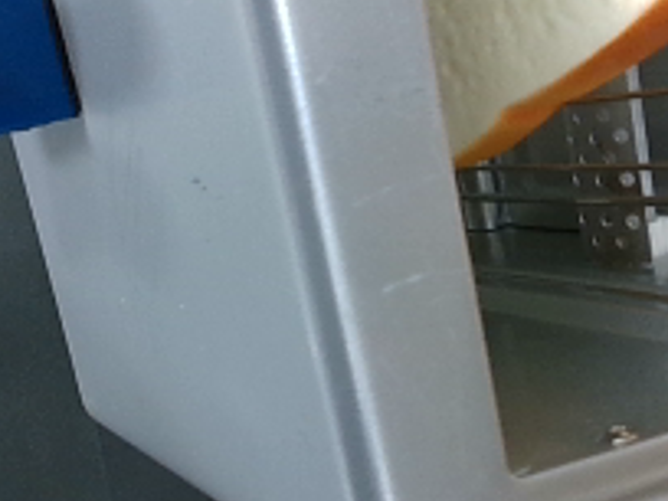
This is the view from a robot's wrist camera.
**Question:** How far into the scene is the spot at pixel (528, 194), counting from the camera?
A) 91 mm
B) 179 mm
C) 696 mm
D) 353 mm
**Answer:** D)

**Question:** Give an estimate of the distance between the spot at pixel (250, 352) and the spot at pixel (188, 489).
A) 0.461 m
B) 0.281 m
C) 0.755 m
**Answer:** A)

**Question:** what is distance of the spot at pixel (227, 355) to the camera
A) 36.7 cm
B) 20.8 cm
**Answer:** B)

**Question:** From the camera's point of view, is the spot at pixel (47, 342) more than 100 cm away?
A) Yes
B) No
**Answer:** B)

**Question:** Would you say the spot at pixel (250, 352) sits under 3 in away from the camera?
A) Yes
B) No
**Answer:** B)

